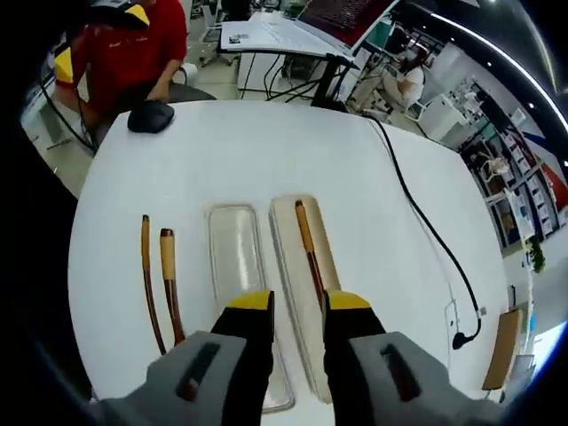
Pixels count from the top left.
### What's the as-the-crow-flies distance from the wooden spoon located at x=168, y=280 to the surface at x=211, y=269, in centimetres? Roughly is fine.
About 5 centimetres.

### What's the as-the-crow-flies distance from the surface at x=396, y=161 to the surface at x=241, y=265, in centimetres? Roughly is fine.
About 34 centimetres.

### What's the as-the-crow-flies distance from the surface at x=388, y=317 to the surface at x=263, y=159, in centimetres? Roughly is fine.
About 27 centimetres.

